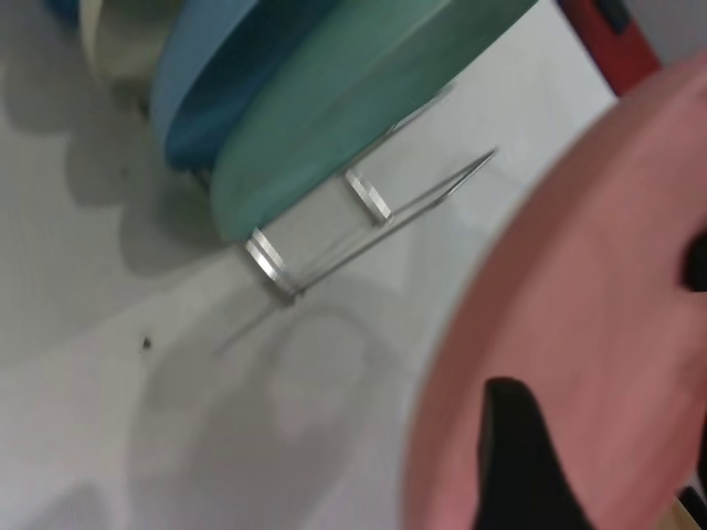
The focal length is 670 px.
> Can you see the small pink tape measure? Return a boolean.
false
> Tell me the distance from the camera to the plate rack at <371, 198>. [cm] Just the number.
39.2
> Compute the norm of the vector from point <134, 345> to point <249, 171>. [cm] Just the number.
10.7
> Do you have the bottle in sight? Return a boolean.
false
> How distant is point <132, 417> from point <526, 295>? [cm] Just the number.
19.4
